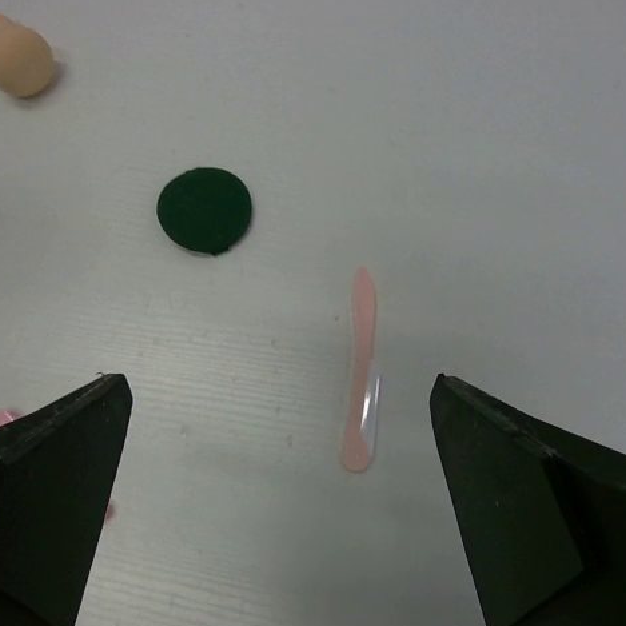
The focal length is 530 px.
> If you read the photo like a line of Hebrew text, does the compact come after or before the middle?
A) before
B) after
B
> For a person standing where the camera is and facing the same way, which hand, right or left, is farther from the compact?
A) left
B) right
B
